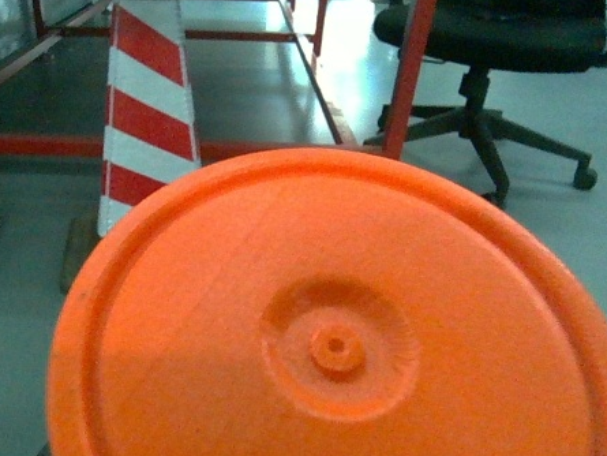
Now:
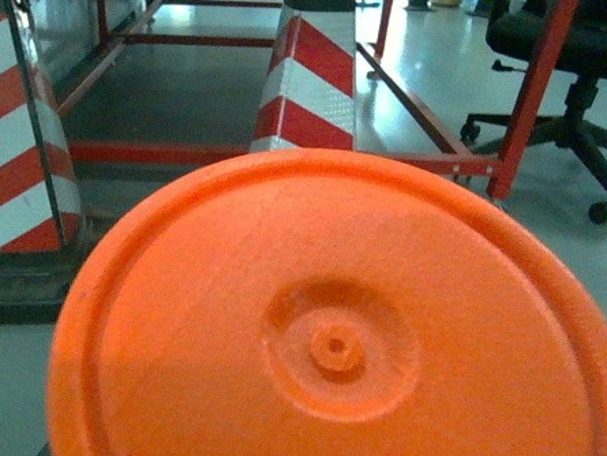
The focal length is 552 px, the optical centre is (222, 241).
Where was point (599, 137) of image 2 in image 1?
[496, 127]
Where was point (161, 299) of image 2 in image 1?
moved
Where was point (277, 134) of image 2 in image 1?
[109, 124]
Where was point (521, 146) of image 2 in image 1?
[399, 137]
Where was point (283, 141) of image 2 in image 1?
[117, 130]
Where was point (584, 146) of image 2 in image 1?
[480, 136]
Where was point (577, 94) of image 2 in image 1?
[472, 85]
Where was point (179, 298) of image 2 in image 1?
moved
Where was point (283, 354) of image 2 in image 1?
moved
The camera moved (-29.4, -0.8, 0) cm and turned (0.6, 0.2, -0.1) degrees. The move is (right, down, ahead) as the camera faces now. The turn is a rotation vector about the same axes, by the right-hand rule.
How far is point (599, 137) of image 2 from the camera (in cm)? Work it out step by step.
In image 1: (496, 127)
Lens distortion: small
Corrected for the turn = (496, 127) rotated by (-0.6, -0.2, 0.1) degrees = (493, 134)
Shift in x = 493 - 599 = -106 px
Pixels from centre = 493 - 222 = 271 px
Depth = (focal length * move right - pixels from centre * move ahead) / shift = (552 * (-29.4) - 271 * 0) / (-106) = (-16228.8 - 0) / (-106) = -16228.8 / (-106) = 153.1 cm
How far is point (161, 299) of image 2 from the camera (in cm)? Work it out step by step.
In image 1: it moved, so can't triangulate
Depth ~ 7.6 cm
